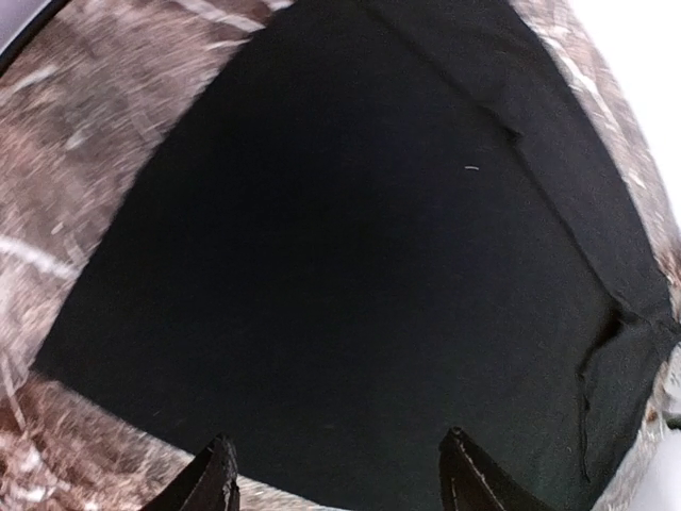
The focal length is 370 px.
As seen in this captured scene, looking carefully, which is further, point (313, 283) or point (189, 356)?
point (313, 283)

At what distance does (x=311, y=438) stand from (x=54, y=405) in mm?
142

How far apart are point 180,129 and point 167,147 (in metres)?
0.011

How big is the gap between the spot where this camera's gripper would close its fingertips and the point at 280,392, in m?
0.097

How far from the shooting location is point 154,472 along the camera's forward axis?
0.157 metres

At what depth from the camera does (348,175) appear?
19.4cm

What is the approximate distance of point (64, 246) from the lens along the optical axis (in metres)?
0.141

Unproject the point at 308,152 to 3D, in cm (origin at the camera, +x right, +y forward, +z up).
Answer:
(-1.2, 18.5, 5.4)

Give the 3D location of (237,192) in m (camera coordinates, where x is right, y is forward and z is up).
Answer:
(-0.045, 0.172, 0.031)

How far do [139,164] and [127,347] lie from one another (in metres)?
0.088

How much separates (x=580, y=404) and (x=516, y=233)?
0.222 metres

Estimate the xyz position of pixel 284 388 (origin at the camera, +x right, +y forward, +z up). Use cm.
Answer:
(-2.5, 18.4, -6.9)

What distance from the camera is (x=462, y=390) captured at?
0.231 m

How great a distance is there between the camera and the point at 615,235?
1.039 ft

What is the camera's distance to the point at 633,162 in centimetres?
34.4

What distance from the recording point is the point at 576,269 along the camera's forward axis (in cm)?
28.2

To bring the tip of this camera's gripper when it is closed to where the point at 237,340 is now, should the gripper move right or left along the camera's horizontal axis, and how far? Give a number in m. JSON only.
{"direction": "left", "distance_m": 0.049}

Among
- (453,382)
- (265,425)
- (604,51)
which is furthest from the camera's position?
(604,51)

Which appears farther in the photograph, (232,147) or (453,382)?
(453,382)

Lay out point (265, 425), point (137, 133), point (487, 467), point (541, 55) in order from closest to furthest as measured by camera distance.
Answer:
point (487, 467) < point (137, 133) < point (265, 425) < point (541, 55)

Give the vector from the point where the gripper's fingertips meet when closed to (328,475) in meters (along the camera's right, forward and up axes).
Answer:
(-0.004, 0.102, -0.078)

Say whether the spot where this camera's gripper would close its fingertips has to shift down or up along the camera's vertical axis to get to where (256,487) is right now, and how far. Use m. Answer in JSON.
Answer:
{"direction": "down", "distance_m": 0.078}

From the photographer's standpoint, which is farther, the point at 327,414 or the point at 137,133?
the point at 327,414

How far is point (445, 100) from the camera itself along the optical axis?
0.218m

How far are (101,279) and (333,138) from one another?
0.453 ft

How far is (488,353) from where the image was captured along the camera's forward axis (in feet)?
0.784

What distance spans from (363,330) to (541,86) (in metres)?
0.261
